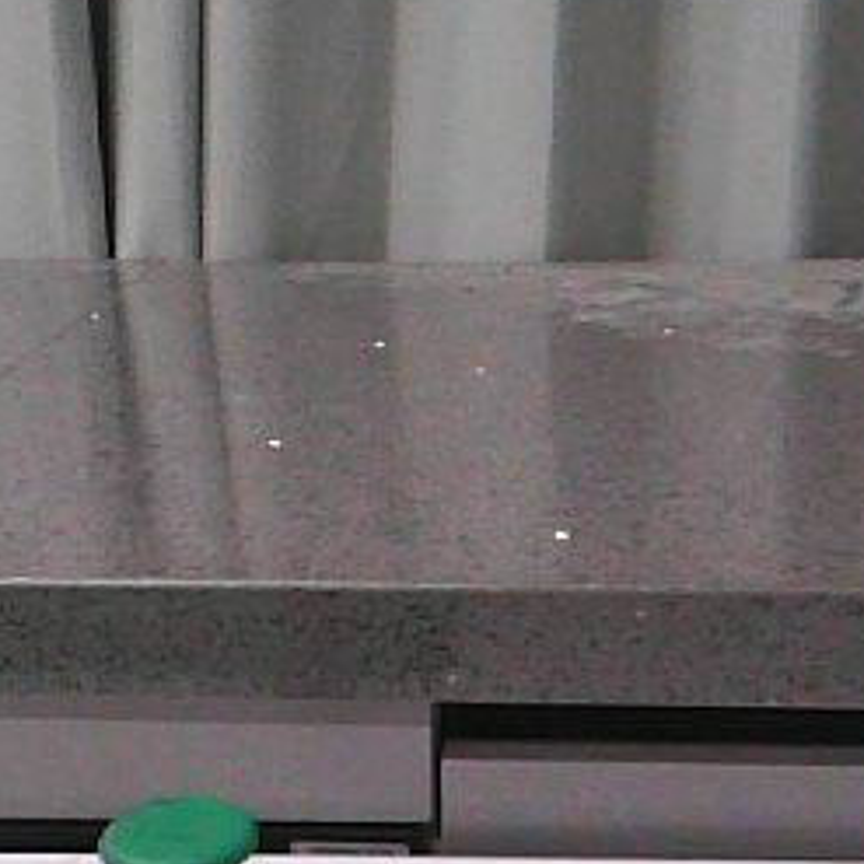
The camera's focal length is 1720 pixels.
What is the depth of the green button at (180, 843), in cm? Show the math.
Real size ≈ 3.8 cm
Endpoints: (99, 843), (253, 843)
Size in pixels = 253 - 99 = 154 px
Depth = focal length · real size / size in pixels = 1720 · 3.8 / 154 = 42.4 cm
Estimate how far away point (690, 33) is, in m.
1.112
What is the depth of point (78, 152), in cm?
111.2
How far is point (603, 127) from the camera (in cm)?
112.1
